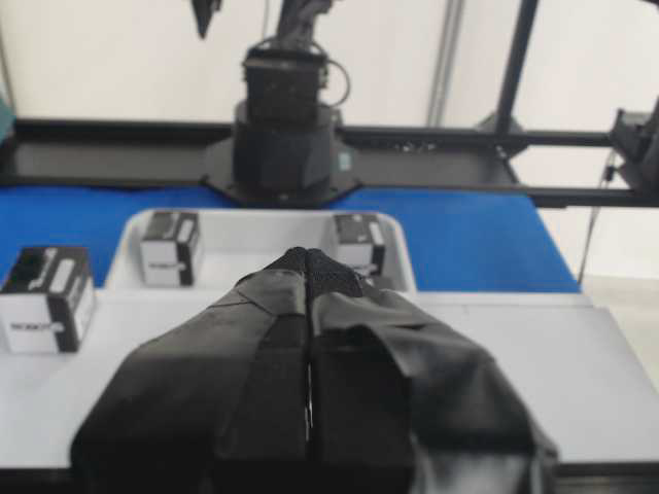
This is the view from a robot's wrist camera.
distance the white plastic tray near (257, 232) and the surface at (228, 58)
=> 70.9 centimetres.
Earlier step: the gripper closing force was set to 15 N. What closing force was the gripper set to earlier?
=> It was set to 15 N.
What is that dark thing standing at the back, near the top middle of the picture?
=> It looks like the base of a black robot arm.
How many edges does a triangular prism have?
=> A triangular prism has nine edges.
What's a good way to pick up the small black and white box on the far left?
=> Grip it gently by two opposite sides so that it doesn't get crushed.
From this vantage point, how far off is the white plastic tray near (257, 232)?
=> 57.2 centimetres.
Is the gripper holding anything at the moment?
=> Nothing that can be seen
